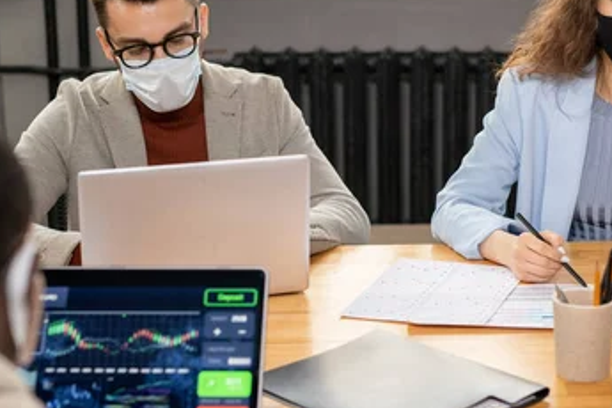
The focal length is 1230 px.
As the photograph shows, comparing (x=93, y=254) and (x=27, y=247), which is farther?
(x=93, y=254)

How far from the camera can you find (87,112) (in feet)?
7.21

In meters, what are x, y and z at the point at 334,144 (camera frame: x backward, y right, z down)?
(-3.49, 0.08, -0.17)

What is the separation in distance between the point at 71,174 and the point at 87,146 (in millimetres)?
60

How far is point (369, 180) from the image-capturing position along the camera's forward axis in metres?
3.55

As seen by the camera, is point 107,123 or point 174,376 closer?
point 174,376

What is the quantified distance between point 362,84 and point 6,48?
0.99 metres

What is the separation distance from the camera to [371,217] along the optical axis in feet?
11.6

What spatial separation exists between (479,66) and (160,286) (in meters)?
2.28

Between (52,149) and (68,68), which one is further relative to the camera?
(68,68)

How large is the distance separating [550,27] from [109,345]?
1.26 m

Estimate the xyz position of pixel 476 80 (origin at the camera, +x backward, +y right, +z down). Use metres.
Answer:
(-3.43, 0.48, -0.35)

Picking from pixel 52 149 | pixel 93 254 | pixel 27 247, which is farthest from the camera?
pixel 52 149

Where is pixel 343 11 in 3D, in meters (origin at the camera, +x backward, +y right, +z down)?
(-3.48, 0.11, -0.55)

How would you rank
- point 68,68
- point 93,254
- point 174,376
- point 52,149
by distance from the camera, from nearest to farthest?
point 174,376, point 93,254, point 52,149, point 68,68

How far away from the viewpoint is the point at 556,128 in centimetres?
218

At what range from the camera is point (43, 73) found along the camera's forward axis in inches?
135

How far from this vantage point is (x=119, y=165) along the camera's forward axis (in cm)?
217

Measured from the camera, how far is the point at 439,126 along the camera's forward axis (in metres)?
3.50

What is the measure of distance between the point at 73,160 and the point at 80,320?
94cm

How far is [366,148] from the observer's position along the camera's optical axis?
3496 mm

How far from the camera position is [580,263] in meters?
1.89

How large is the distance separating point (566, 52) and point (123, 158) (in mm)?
814
